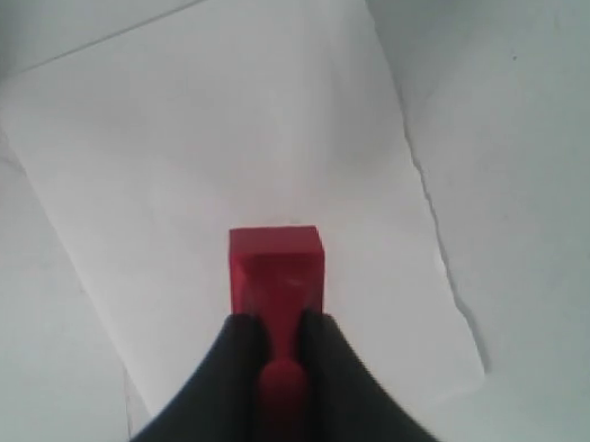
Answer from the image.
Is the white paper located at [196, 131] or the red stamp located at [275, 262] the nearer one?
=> Of the white paper located at [196, 131] and the red stamp located at [275, 262], the camera is closer to the red stamp.
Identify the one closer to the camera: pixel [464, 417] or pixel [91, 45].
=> Out of pixel [464, 417] and pixel [91, 45], closest to the camera is pixel [91, 45].
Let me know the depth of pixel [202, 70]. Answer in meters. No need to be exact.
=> Along the camera's viewing axis, pixel [202, 70] is 0.15 metres out.
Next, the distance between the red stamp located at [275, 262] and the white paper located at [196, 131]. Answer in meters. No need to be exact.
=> The segment joining the red stamp located at [275, 262] and the white paper located at [196, 131] has a length of 0.06 metres.
